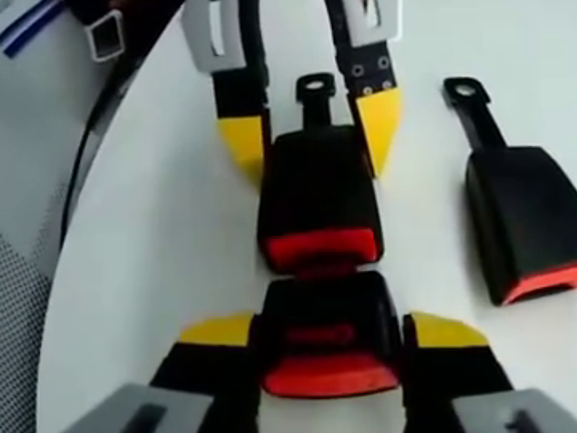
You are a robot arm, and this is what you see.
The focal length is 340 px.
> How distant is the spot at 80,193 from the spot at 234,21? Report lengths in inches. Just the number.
7.2
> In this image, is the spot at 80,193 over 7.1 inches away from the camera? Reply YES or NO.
YES
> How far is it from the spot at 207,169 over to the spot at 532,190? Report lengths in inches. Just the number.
7.1
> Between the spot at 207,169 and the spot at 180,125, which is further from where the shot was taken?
spot at 180,125
